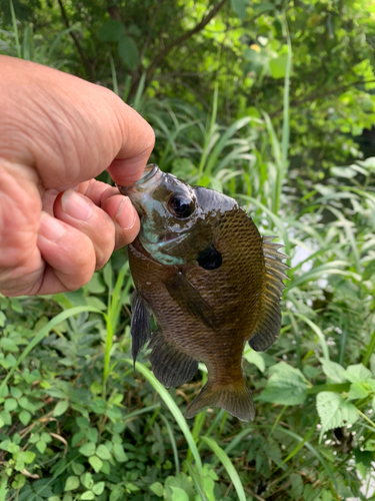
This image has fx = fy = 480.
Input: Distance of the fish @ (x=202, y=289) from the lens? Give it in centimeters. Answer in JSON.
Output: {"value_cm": 23.5}
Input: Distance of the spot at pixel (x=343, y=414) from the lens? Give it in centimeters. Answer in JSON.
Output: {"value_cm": 30.6}
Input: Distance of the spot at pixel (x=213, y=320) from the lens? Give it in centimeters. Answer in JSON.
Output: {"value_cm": 24.0}
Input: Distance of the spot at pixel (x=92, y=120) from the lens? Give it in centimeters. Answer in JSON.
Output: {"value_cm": 20.2}
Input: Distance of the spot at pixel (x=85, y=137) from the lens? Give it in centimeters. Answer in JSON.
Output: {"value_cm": 20.3}
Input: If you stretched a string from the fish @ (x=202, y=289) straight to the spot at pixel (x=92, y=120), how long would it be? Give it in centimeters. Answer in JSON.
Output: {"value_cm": 9.4}
